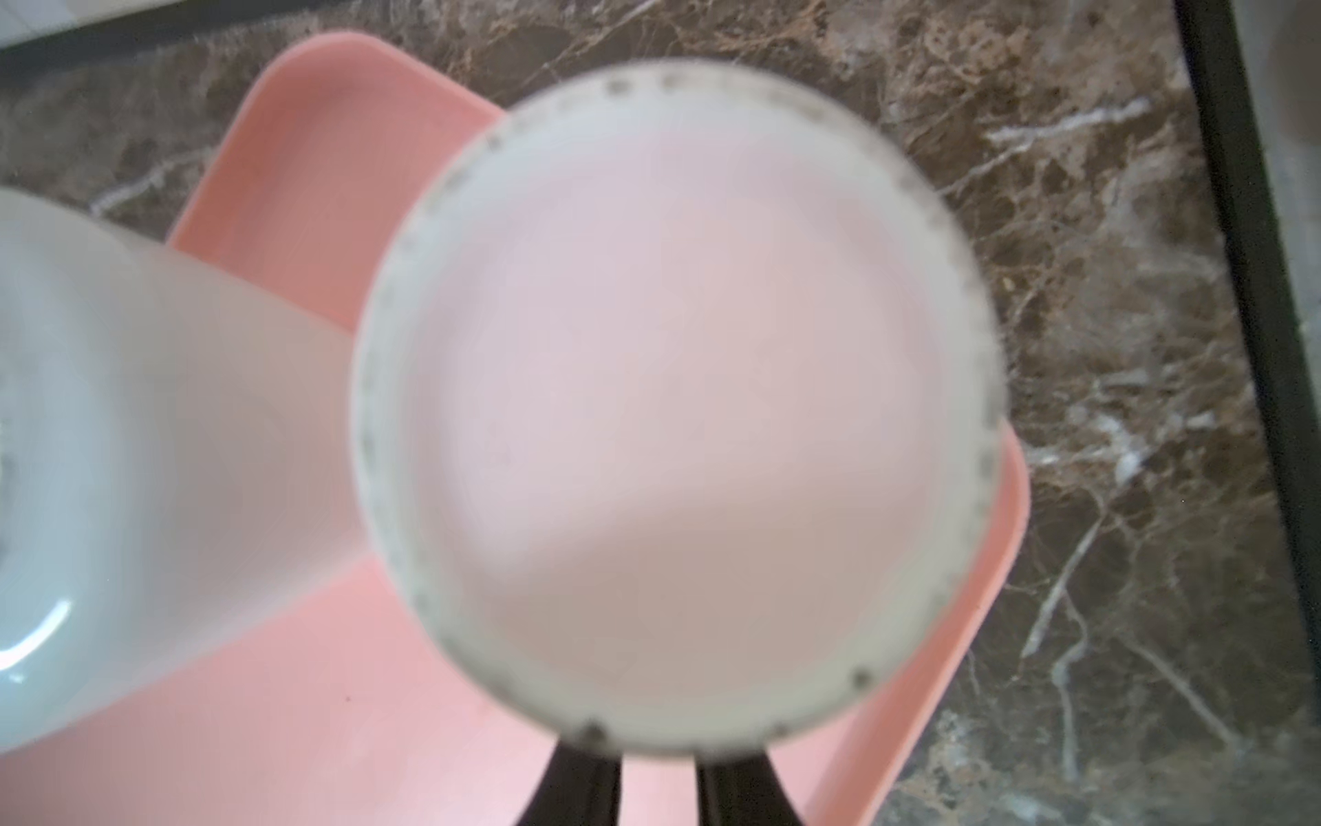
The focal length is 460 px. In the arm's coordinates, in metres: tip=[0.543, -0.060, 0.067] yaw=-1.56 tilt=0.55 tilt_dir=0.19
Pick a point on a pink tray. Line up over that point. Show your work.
Pink tray: pixel (327, 724)
Where the gripper would land: (672, 594)
Gap right in the picture: about -0.114 m
Gap up in the picture: about -0.042 m
Picture right, in the arm's axes = (cos(yaw), sin(yaw)) = (cos(-1.56), sin(-1.56)) = (0.011, -1.000)
Picture up, in the arm's axes = (-sin(yaw), cos(yaw)) = (1.000, 0.011)
Move = gap right * picture right + gap up * picture up = -0.114 * (0.011, -1.000) + (-0.042) * (1.000, 0.011) = (-0.043, 0.114) m
Goal = tip + move = (0.543, -0.060) + (-0.043, 0.114) = (0.500, 0.054) m
Length of the move = sqrt((-0.043)^2 + 0.114^2) = 0.122 m
Lined up already (within 0.02 m)? 0.122 >= 0.02, so no
